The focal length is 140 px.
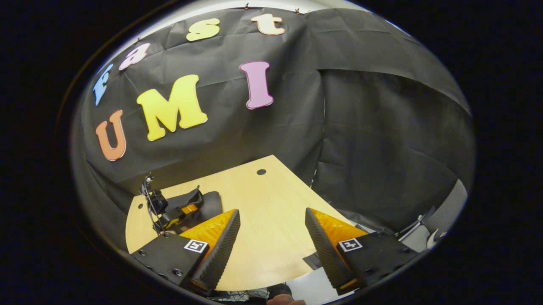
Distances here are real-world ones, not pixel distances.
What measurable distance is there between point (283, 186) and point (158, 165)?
2.332 ft

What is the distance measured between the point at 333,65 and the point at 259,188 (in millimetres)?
908

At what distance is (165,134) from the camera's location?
0.531 meters

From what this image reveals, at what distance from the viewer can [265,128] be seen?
2.569 ft

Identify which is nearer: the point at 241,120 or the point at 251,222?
the point at 251,222

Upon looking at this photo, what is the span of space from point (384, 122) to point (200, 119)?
3.271ft

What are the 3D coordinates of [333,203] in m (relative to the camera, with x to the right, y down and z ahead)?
(0.590, 0.507, 1.129)

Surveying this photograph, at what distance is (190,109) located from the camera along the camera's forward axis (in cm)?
54.3

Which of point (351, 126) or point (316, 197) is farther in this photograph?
point (351, 126)

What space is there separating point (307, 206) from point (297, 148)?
0.523m

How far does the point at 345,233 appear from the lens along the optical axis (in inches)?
3.17

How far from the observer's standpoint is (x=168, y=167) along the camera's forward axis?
610 mm

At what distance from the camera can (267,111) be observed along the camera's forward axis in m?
0.737

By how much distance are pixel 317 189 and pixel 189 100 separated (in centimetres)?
126.2

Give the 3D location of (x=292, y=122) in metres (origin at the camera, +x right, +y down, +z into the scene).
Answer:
(0.132, -0.245, 0.838)

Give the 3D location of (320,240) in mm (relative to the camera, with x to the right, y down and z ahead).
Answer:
(39, 77, 84)

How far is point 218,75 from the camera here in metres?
0.528

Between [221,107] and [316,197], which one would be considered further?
[221,107]

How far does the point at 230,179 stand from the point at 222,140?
24.9cm

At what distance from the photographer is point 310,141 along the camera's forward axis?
0.928m

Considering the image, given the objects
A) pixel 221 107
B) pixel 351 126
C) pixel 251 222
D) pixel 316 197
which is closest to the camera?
pixel 251 222

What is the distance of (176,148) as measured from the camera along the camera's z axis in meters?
0.590

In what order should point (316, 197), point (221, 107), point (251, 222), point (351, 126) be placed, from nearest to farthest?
point (251, 222), point (316, 197), point (221, 107), point (351, 126)
